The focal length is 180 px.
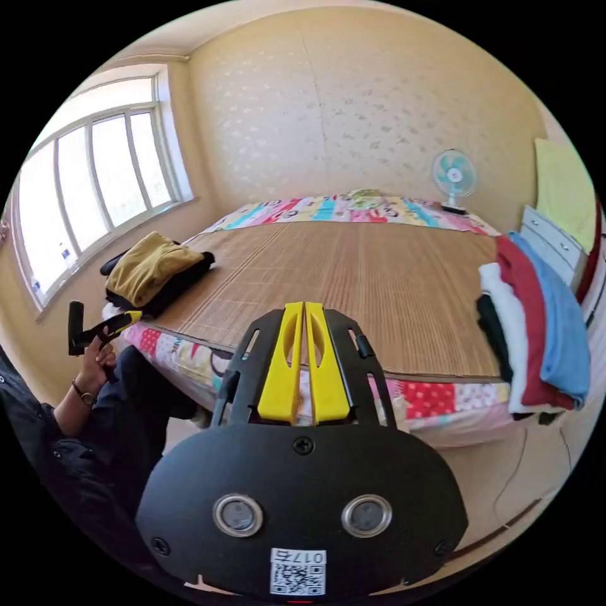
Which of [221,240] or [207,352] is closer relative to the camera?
[207,352]

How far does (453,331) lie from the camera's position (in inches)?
11.53

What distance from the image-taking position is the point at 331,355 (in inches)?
3.20

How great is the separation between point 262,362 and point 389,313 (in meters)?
0.348

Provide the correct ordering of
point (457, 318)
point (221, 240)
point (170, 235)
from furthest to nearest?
point (170, 235)
point (221, 240)
point (457, 318)

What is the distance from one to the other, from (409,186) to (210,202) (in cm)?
205.0

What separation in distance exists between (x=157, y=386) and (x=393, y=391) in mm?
634

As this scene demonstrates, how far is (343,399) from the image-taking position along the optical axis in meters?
0.063

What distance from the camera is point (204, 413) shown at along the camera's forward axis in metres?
0.760

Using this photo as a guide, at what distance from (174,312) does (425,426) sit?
2.186 feet

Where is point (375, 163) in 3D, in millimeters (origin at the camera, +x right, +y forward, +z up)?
(606, 1103, 1226)

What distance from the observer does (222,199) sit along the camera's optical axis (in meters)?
1.699

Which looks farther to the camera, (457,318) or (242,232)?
(242,232)

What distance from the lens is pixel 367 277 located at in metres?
0.466

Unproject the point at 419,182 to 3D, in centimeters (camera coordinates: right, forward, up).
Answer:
(98.9, 107.8, 108.3)

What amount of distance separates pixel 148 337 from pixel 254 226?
0.864m

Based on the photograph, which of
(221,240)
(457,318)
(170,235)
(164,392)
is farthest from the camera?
(170,235)

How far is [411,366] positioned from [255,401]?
0.290 metres

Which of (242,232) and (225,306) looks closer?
(225,306)

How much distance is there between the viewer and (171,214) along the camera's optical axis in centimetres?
128.7

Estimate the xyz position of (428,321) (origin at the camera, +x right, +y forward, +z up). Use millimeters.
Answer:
(268, 322, -25)

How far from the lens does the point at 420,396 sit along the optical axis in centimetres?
22.3

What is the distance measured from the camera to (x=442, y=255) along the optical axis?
510 mm
